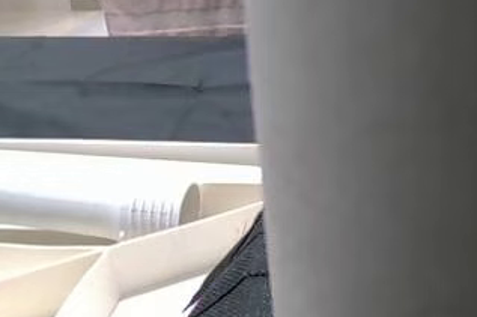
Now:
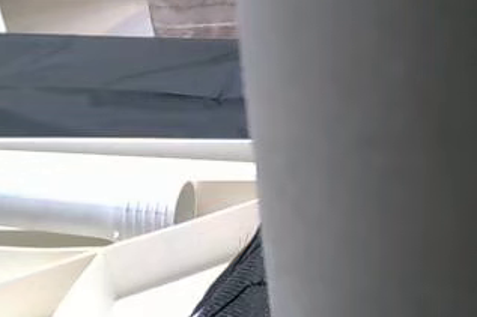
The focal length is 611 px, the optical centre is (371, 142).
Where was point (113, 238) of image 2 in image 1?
[118, 237]
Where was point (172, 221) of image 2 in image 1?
[177, 222]
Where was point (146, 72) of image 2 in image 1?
[118, 81]
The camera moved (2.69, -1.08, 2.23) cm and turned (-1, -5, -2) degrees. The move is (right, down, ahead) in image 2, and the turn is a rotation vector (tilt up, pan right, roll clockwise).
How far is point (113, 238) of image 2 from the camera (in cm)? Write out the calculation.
In image 1: (118, 237)
Lens distortion: small
With the camera's turn undone = (118, 237) rotated by (1, 5, 2) degrees = (176, 216)
Disparity in x = 176 − 113 = 63 px
Pixels from centre = 176 − 371 = -195 px
Depth = (focal length × move right − pixels from centre × move ahead) / disparity = (611 × 2.69 − (-195) × 2.23) / 63 = (1643.59 − (-434.85)) / 63 = 2078.44 / 63 = 33.0 cm
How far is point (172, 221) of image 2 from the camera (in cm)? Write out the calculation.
In image 1: (177, 222)
Lens distortion: small
With the camera's turn undone = (177, 222) rotated by (1, 5, 2) degrees = (232, 204)
Disparity in x = 232 − 172 = 60 px
Pixels from centre = 232 − 371 = -139 px
Depth = (focal length × move right − pixels from centre × move ahead) / disparity = (611 × 2.69 − (-139) × 2.23) / 60 = (1643.59 − (-309.97)) / 60 = 1953.56 / 60 = 32.6 cm
